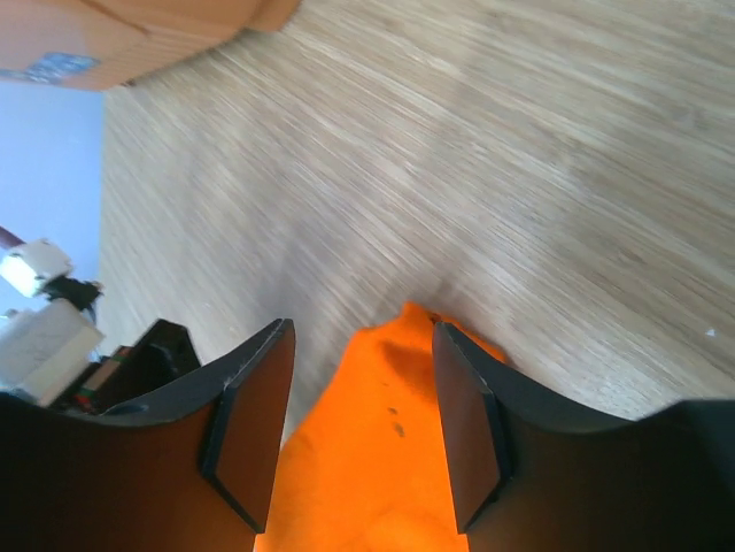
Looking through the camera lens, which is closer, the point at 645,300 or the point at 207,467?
the point at 207,467

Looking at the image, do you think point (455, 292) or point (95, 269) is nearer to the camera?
point (455, 292)

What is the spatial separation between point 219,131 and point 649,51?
10.73 inches

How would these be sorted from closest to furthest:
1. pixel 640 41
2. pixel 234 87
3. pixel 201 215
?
pixel 640 41 < pixel 234 87 < pixel 201 215

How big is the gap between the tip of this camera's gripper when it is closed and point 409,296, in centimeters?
7.5

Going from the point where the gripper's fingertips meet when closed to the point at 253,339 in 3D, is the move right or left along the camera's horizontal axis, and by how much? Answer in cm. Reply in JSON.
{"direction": "left", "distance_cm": 2.9}

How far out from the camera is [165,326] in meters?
0.247

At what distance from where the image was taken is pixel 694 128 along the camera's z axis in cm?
13.2

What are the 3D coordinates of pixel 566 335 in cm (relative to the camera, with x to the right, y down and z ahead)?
(7.4, 2.2, 16.8)

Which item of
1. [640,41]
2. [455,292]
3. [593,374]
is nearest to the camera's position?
[640,41]

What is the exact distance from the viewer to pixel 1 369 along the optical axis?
14.9 centimetres

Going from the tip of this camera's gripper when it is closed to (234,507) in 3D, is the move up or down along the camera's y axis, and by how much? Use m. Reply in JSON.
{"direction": "down", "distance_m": 0.027}

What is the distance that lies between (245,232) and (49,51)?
15.5 cm

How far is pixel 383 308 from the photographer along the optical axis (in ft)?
0.769

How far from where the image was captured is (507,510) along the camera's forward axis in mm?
70

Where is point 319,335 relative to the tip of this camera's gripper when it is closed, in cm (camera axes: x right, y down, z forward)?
(-2.7, 1.9, 12.7)

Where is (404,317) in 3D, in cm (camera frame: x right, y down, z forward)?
(1.5, 1.8, 19.0)

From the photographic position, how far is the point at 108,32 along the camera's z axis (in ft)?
0.767

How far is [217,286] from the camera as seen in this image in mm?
363

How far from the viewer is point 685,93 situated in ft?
0.434

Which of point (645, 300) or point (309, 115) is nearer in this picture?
point (645, 300)

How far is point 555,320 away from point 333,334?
13.4 cm

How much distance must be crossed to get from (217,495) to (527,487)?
5.1 cm

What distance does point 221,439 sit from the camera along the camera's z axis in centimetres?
7.7

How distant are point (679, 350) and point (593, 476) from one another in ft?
0.391

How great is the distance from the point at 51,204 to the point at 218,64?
42.8 cm

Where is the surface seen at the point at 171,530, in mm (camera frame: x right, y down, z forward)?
(-29, 38, 66)
